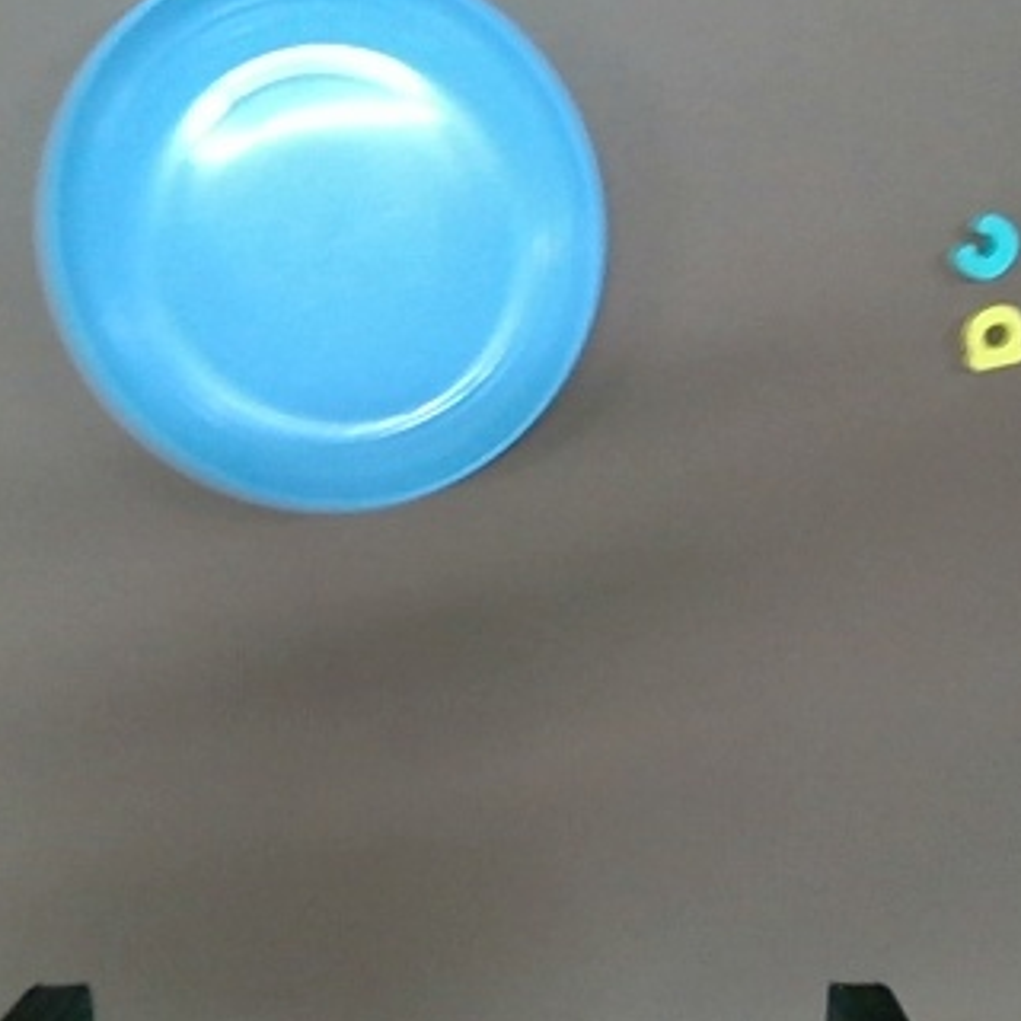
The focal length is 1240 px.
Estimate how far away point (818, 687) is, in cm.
54.2
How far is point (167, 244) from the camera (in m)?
0.45
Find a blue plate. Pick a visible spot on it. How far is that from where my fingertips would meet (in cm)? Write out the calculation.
Where the fingertips would meet: pixel (465, 1011), depth ~ 16.4 cm
Blue plate: pixel (320, 228), depth ~ 46.1 cm
Ahead = object depth - fingertip depth = 46.1 - 16.4 = 29.7 cm
Right of the fingertips ~ -7.2 cm
Down from the fingertips ~ -18.0 cm
Distance = sqrt(ahead**2 + right**2 + down**2) = sqrt(29.7**2 + (-7.2)**2 + (-18.0)**2) = 35.5 cm
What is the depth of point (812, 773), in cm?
55.3
